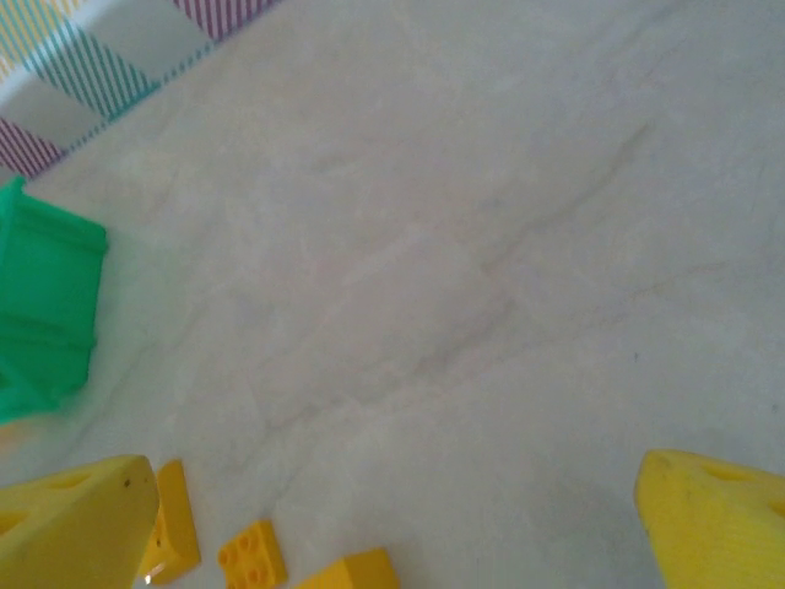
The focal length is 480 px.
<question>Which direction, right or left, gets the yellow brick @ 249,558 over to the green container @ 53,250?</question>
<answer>left</answer>
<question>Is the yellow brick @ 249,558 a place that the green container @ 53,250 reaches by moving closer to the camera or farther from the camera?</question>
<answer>closer</answer>
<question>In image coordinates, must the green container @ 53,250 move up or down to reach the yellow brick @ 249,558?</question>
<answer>down</answer>
